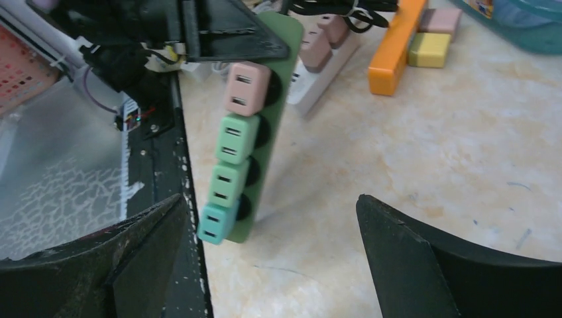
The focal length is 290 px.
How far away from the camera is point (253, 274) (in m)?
0.342

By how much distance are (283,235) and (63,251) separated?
29.1 centimetres

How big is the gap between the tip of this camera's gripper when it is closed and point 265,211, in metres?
0.233

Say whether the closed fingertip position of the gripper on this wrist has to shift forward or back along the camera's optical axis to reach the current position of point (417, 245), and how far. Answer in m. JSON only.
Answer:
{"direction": "back", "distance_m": 0.062}

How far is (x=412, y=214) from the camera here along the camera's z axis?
0.311m

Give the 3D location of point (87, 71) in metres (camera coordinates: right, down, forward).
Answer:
(-0.518, -0.239, 0.756)

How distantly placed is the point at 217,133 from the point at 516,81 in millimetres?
414

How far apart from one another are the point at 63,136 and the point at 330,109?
1.989 ft

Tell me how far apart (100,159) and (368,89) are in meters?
0.504

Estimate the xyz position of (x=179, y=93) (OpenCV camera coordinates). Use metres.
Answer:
(-0.202, -0.133, 0.565)

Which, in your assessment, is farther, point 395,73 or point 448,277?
point 395,73

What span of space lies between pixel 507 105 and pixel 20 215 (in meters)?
0.825

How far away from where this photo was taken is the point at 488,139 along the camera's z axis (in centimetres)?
31.9

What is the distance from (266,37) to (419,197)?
0.764ft

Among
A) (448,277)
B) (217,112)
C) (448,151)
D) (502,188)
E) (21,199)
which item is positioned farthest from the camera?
(21,199)

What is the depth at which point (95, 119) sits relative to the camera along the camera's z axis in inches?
24.70

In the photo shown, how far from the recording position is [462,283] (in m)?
0.067

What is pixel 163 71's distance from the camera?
0.603m

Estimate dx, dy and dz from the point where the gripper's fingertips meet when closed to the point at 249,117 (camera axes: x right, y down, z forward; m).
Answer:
(-0.024, -0.058, 0.102)

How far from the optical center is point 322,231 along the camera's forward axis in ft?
1.107

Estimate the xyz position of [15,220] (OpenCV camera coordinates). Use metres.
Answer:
(-0.520, 0.116, 0.555)

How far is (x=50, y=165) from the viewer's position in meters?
0.605

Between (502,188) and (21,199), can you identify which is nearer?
(502,188)

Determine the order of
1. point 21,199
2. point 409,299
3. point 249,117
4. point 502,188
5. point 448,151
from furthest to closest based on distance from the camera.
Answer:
point 21,199
point 448,151
point 502,188
point 249,117
point 409,299

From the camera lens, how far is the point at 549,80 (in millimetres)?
326

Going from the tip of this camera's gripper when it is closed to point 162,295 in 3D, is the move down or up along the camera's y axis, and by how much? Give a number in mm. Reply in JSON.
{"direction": "down", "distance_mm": 35}

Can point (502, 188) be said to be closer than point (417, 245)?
No
